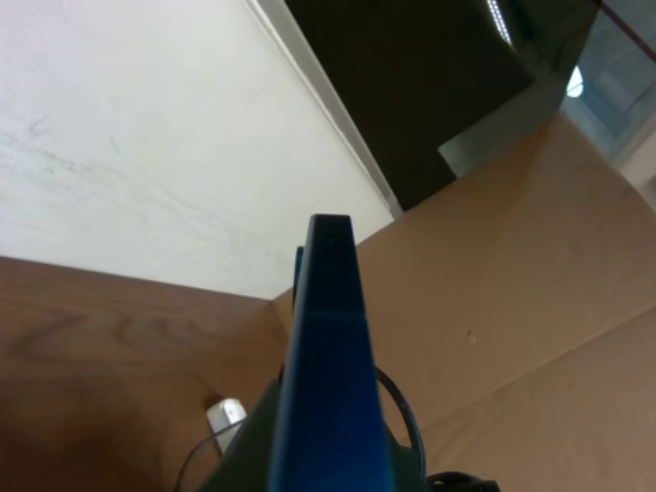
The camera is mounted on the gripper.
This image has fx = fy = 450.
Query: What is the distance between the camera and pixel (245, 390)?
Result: 0.744 m
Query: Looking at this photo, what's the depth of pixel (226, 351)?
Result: 0.758 m
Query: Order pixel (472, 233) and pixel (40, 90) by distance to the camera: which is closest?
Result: pixel (40, 90)
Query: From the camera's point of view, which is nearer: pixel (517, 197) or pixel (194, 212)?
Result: pixel (194, 212)
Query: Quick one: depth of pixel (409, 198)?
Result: 1.034 m
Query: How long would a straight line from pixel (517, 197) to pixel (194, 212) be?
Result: 0.672 m
